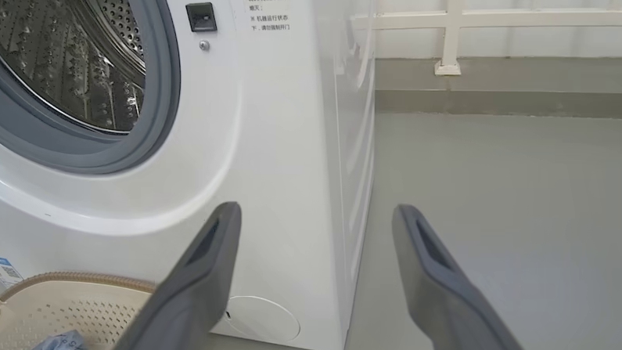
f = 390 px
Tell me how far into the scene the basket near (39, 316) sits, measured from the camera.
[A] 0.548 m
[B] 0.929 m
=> A
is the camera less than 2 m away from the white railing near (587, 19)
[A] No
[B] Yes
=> B
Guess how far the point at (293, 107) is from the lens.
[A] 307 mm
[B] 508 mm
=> A
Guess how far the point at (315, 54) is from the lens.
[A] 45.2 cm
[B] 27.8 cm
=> B
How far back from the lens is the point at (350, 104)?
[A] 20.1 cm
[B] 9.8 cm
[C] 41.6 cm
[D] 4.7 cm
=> C
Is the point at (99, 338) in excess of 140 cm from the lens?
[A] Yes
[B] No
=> B
